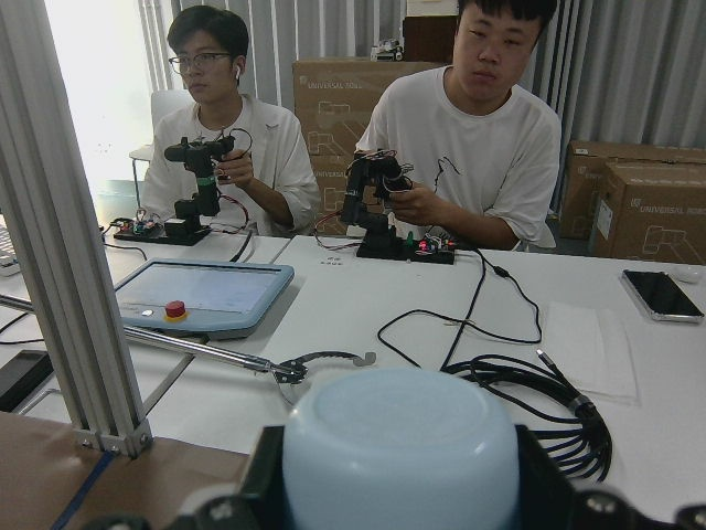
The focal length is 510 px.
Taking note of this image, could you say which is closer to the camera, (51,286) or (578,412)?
(51,286)

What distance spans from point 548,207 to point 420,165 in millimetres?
357

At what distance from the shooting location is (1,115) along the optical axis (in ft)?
1.14

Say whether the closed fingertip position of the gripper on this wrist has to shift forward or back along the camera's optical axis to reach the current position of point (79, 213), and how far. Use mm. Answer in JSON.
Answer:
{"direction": "forward", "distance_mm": 221}

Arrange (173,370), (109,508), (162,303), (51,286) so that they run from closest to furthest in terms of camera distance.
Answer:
1. (51,286)
2. (109,508)
3. (173,370)
4. (162,303)

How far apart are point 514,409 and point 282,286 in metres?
0.43

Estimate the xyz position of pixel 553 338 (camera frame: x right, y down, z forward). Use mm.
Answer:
(301, 112, 780)

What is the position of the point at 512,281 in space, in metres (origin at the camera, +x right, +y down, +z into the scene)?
(0.290, 0.030, 0.949)

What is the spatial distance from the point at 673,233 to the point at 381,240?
6.390 feet

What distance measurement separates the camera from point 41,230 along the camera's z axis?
0.38 m

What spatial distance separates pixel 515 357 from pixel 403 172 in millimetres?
549

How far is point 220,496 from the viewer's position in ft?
0.37

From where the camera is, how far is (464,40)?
1130mm

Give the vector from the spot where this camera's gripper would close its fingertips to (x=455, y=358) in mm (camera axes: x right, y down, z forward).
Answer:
(133, 78, 584)

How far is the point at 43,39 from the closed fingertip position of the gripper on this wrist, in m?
0.35

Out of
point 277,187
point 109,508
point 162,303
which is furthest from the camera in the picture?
point 277,187

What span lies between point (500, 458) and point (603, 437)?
55.2 cm

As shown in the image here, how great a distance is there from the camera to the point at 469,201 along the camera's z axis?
1.36m

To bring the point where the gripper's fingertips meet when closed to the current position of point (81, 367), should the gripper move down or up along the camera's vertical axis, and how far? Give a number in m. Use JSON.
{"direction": "down", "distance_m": 0.030}

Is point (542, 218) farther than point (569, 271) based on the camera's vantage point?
Yes

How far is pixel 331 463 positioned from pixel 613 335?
0.78 metres

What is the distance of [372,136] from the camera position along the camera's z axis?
56.15 inches

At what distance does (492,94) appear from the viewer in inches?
47.60

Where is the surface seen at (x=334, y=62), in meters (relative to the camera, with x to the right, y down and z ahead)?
(-0.107, -1.055, 2.674)

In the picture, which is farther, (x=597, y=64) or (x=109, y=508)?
(x=597, y=64)

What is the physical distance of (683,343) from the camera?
2.505ft

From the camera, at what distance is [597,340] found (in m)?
0.77
